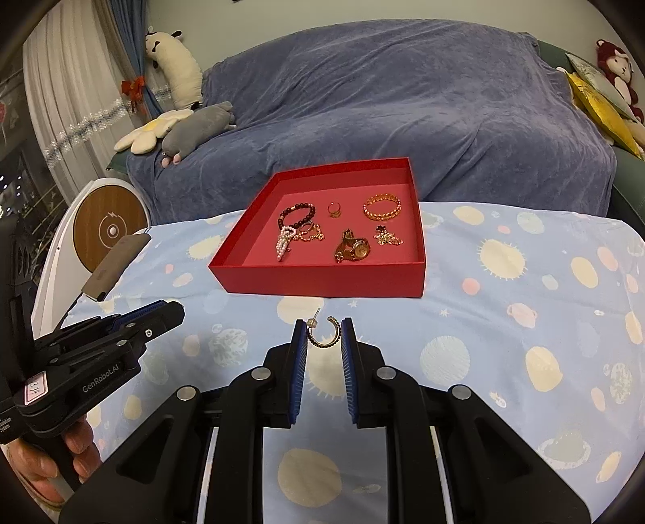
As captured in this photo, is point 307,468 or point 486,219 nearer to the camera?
point 307,468

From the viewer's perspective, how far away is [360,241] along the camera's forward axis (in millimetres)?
287

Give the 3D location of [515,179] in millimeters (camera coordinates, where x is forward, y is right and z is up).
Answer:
(573, 603, 256)

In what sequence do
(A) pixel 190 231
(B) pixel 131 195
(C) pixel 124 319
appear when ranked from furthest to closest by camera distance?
(B) pixel 131 195 → (A) pixel 190 231 → (C) pixel 124 319

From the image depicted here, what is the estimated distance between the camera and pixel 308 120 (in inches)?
34.19

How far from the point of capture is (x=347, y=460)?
145mm

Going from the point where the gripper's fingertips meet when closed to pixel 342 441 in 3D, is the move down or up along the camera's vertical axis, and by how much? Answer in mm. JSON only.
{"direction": "down", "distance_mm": 104}

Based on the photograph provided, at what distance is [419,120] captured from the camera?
0.647m

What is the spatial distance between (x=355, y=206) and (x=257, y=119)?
1029mm

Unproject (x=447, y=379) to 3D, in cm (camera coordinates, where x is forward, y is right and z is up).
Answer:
(17.2, 10.5, -9.8)

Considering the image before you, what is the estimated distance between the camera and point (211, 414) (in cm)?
6.1

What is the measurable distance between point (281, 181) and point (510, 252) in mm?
391

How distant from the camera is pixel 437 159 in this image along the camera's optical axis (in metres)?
0.641

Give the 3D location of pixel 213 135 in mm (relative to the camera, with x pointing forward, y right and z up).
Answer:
(1059, -555, 642)

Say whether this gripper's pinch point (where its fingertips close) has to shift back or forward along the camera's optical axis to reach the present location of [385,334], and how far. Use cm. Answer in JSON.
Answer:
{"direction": "forward", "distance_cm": 8.8}

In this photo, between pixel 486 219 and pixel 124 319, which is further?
pixel 486 219

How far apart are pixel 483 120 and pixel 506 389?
2.692 ft

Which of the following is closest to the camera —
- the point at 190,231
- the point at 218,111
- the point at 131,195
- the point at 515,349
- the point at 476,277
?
the point at 515,349

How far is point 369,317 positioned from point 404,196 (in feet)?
0.723

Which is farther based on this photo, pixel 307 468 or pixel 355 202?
pixel 355 202

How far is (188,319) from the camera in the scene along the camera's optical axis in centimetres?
28.3

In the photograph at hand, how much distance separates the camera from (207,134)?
3.373 ft

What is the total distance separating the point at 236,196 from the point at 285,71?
2.449 ft

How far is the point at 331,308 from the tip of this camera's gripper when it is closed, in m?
0.125

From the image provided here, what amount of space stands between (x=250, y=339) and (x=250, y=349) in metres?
0.012

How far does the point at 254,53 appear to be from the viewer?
3.400 feet

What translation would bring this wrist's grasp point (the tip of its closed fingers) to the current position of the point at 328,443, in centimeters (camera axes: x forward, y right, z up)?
(2.9, 0.3, -10.7)
